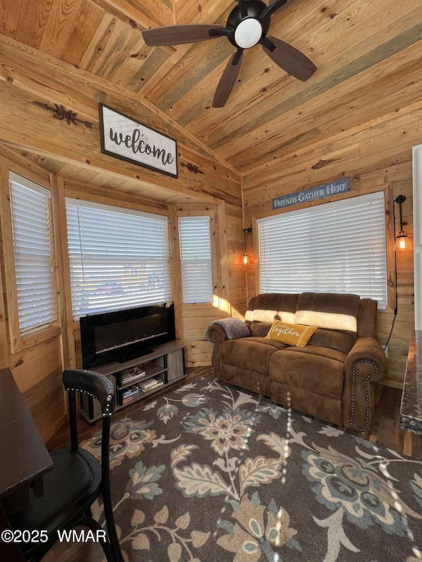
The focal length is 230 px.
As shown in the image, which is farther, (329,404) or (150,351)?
(150,351)

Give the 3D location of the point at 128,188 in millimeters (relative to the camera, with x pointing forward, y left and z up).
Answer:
(2857, 1018, 1143)

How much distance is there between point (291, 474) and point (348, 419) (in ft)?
2.51

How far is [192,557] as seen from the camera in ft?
3.86

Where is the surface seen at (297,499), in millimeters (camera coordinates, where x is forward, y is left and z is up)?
(1433, -535, -1350)

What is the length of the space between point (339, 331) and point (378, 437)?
3.46 feet

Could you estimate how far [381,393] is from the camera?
2.62 m

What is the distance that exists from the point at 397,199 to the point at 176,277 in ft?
9.58

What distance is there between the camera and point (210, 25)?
1.53 m

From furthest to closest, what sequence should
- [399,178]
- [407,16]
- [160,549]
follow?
[399,178], [407,16], [160,549]

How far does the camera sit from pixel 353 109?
2672 millimetres

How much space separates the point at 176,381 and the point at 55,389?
135 centimetres

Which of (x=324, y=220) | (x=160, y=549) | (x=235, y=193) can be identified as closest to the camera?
(x=160, y=549)

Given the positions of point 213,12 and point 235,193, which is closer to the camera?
point 213,12

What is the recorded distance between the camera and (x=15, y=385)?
129 centimetres

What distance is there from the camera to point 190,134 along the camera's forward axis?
3145mm

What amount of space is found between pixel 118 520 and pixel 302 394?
171 centimetres

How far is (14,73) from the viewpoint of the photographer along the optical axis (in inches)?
69.5

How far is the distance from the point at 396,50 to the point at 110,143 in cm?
273

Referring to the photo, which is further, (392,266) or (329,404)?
(392,266)

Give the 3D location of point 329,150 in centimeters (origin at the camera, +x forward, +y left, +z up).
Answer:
(312, -159, 175)

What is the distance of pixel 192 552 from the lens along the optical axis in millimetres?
1194

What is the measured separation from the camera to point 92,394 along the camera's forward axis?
120 cm
